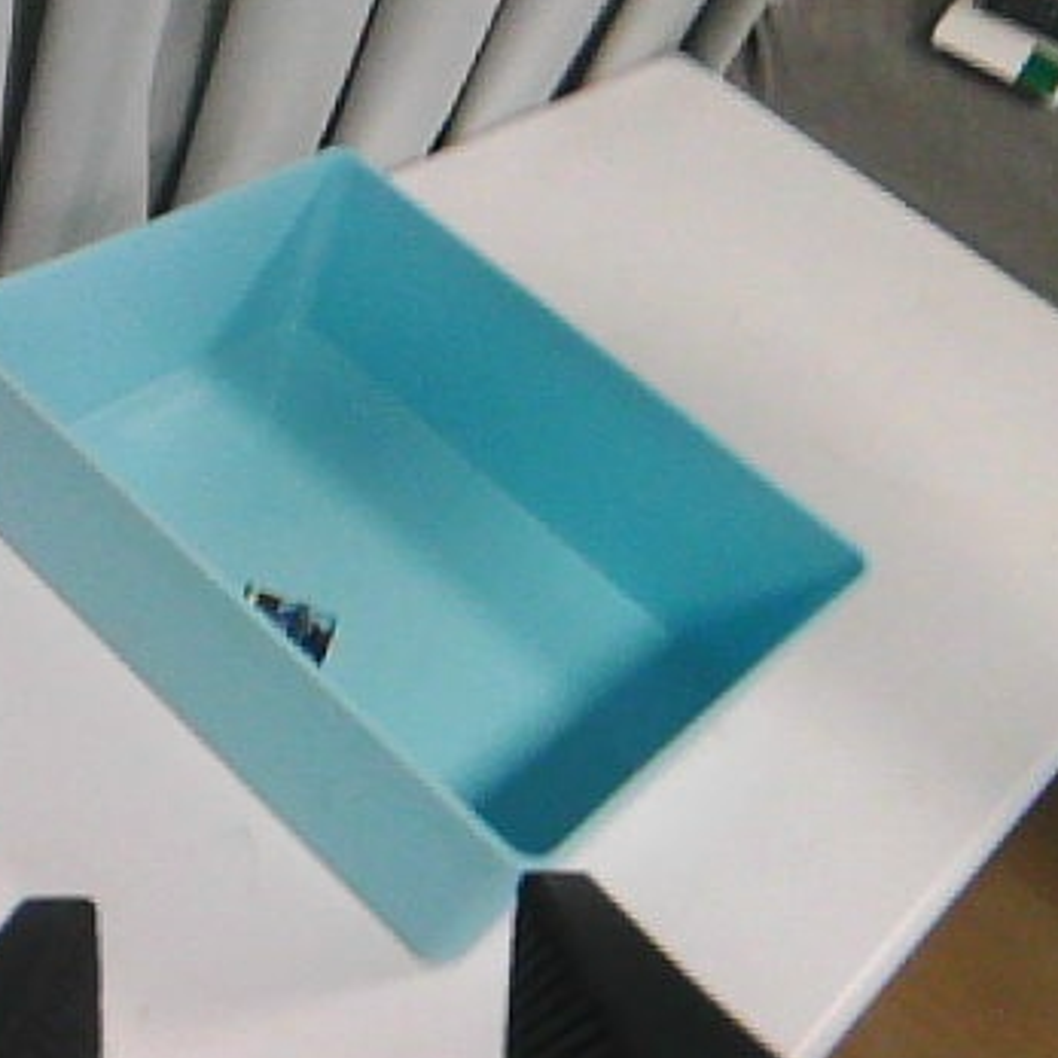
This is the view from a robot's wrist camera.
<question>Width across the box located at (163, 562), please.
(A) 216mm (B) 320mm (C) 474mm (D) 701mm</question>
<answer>(B)</answer>
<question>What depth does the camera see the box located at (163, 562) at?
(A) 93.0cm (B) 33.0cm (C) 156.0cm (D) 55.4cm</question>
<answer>(D)</answer>
